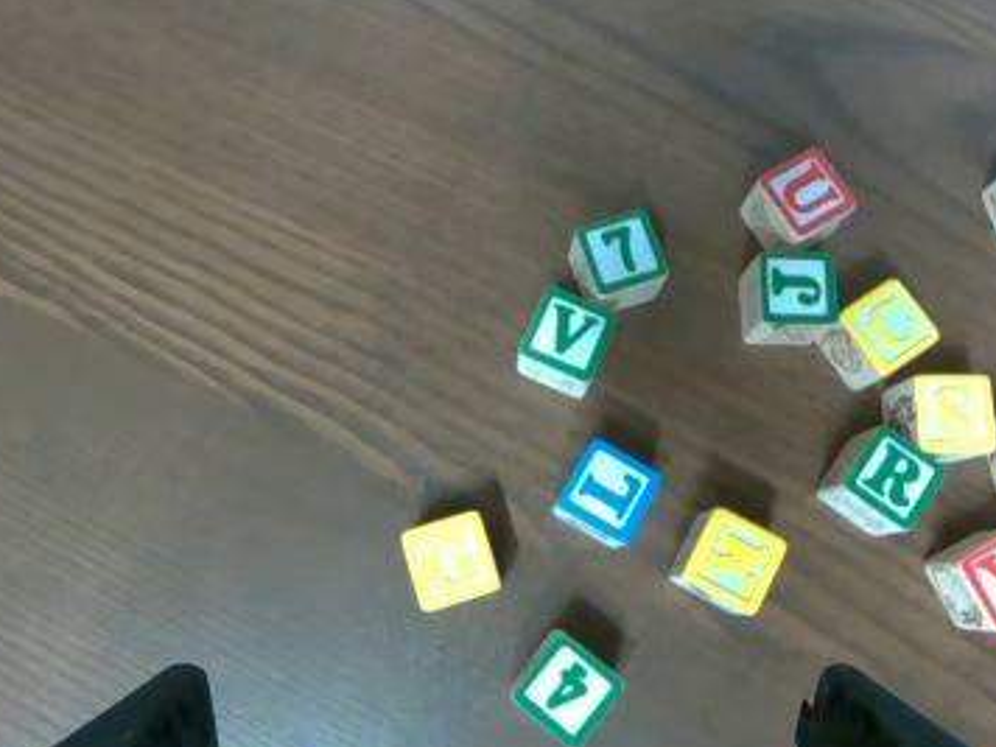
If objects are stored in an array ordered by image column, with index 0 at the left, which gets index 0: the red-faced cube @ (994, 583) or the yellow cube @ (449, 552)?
the yellow cube
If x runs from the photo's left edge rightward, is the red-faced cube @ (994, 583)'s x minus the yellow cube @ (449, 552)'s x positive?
yes
